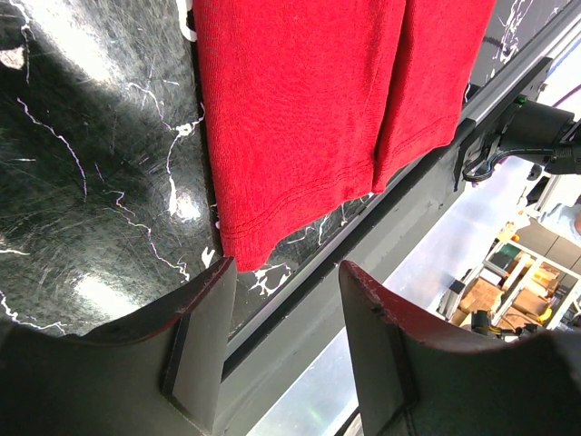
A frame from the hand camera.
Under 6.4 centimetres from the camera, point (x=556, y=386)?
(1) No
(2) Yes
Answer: (2)
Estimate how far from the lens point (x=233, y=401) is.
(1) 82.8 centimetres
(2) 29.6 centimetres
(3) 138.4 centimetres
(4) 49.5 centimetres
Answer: (2)
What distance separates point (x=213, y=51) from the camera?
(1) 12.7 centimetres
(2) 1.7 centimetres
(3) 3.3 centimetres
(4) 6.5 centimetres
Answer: (1)
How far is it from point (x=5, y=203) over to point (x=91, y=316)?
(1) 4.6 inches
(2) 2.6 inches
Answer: (2)
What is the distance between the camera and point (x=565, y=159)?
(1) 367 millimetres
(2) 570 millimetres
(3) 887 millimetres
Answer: (1)
